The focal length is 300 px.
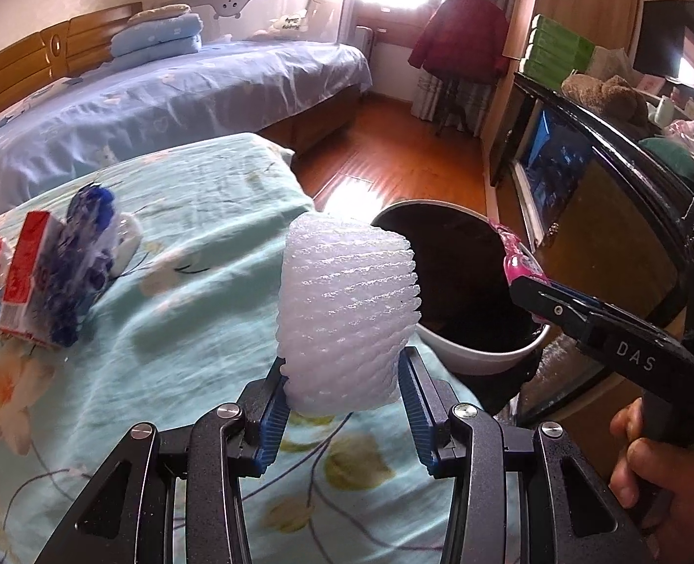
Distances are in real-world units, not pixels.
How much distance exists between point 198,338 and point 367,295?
11.6cm

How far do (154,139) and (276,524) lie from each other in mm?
636

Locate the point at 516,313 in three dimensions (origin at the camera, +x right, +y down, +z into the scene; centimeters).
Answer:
(18.8, 3.6, 29.7)

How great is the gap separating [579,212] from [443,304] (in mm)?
318

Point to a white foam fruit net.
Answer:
(347, 309)

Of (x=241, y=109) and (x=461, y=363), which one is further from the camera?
(x=241, y=109)

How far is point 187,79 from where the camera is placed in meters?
0.506

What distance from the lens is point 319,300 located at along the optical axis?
0.096m

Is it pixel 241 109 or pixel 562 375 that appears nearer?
pixel 562 375

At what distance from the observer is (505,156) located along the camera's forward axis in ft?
3.308

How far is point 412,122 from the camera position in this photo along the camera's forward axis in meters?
1.954

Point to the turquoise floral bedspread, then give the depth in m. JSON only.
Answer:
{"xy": [173, 300], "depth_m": 0.173}

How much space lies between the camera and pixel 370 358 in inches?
3.84

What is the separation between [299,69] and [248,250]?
0.978 m

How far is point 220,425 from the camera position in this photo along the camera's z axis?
6.9 cm

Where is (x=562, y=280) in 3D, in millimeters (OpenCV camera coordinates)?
(372, -1, 426)

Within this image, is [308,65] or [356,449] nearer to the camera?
[356,449]

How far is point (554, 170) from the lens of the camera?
0.622 metres

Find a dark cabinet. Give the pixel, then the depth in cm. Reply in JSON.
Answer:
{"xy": [590, 191], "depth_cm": 37.2}

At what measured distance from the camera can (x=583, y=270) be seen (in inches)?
14.39

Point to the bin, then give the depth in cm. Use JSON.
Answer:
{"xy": [477, 352], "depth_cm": 19.6}

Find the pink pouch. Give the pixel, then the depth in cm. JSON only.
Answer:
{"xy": [519, 260], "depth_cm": 18.4}

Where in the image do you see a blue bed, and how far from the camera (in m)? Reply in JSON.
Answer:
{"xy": [173, 89], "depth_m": 0.478}
